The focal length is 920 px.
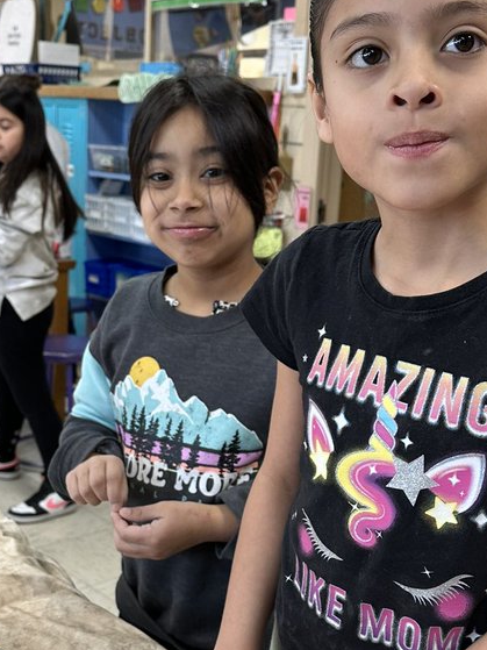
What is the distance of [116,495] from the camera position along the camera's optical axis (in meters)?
1.13

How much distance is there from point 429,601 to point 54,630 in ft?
1.61

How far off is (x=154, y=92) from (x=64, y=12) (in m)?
4.29

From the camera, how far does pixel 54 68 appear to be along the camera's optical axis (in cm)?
504

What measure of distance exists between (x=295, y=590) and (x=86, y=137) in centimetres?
400

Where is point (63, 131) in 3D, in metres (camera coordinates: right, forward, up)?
(-0.90, 4.70, 0.96)

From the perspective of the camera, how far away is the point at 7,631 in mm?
1036

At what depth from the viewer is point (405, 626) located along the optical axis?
0.76m

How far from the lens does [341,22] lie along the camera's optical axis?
0.73 meters

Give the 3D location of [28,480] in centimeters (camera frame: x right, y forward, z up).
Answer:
(-86, 364, -63)

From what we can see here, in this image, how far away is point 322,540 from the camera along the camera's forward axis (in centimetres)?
81

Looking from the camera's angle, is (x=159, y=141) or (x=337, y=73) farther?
(x=159, y=141)

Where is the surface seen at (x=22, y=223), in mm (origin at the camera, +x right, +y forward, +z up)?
(-787, 3310, 355)

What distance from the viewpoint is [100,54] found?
5134mm

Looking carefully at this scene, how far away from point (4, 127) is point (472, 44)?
2.76 meters

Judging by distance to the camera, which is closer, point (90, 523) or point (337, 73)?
point (337, 73)

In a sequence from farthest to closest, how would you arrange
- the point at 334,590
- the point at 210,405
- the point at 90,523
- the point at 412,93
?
the point at 90,523, the point at 210,405, the point at 334,590, the point at 412,93

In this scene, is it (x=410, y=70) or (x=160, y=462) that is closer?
(x=410, y=70)

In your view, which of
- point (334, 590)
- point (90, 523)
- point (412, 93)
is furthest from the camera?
point (90, 523)

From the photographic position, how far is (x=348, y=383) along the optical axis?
80cm

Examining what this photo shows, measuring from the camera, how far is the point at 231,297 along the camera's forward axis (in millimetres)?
1282

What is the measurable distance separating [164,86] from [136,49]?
3.86 m

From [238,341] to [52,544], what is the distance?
2038mm
